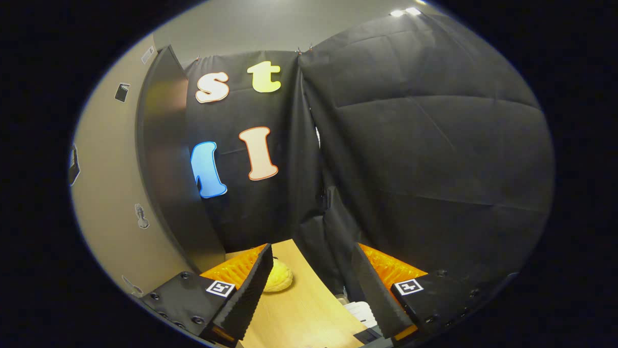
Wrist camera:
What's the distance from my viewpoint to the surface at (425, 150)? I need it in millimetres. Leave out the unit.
416

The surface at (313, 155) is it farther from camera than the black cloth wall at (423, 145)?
yes

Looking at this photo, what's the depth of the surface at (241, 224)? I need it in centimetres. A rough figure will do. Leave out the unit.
78

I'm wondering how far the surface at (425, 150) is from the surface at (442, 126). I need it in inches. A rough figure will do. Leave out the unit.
4

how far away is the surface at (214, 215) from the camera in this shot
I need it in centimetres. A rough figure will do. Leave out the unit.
70

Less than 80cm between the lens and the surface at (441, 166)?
yes

